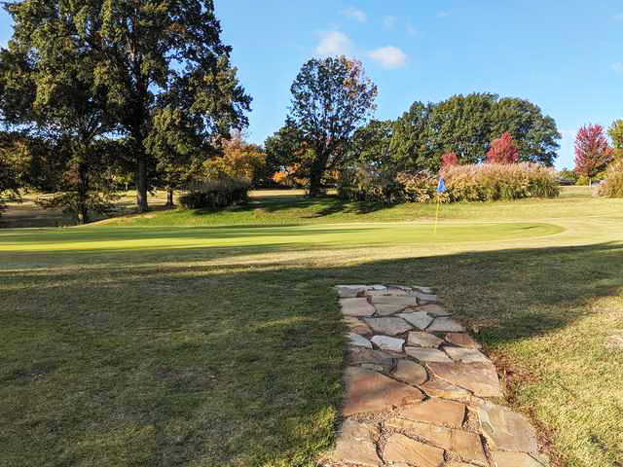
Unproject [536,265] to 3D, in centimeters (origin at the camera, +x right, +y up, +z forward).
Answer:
(336, -47, 576)

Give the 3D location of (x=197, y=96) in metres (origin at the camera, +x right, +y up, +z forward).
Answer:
(-6.78, 8.11, 22.89)

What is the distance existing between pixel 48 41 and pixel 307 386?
86.8 ft

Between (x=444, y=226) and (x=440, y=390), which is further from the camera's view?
(x=444, y=226)

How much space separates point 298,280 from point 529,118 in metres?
75.9

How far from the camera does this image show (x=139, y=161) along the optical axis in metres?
25.6

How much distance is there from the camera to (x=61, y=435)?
184 centimetres

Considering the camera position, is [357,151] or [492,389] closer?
[492,389]

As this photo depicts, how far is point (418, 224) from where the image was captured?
15.8 meters

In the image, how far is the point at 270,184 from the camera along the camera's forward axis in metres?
56.5

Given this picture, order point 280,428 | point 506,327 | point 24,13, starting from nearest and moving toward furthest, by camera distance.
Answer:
point 280,428 < point 506,327 < point 24,13

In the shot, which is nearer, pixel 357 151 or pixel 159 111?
pixel 159 111

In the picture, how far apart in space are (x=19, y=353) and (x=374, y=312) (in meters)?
2.90

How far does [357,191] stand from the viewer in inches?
1018

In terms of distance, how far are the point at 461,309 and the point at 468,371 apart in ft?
4.40

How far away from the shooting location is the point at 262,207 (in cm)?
2380

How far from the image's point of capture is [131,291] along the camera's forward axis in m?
4.37

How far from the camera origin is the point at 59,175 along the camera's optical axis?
26.0m

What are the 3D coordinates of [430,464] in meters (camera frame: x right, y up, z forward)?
(0.54, -1.05, 1.76)

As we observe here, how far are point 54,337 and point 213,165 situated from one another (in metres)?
30.6

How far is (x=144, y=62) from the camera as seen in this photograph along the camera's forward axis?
22.9 meters

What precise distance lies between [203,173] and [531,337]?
100 feet

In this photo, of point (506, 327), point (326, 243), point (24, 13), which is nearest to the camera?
point (506, 327)
